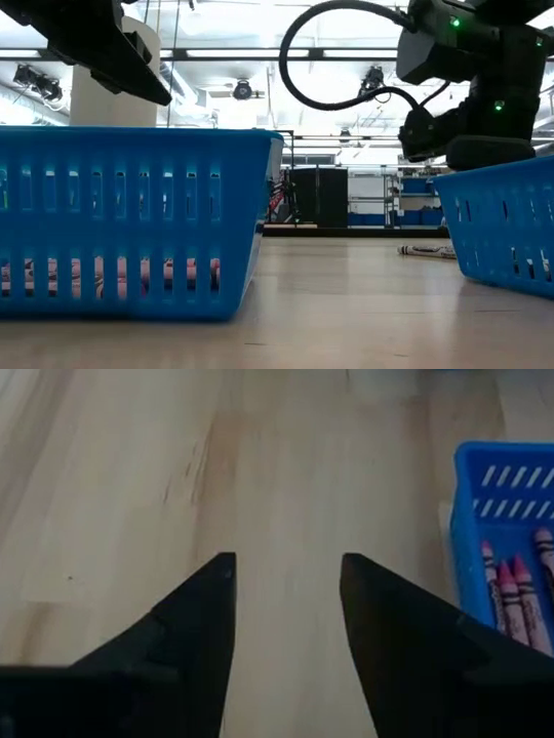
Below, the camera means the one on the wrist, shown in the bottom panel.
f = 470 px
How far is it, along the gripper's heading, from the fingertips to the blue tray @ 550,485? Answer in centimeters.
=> 12.0 centimeters ahead.
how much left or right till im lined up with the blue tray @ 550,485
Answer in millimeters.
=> 137 millimeters to the right, roughly.
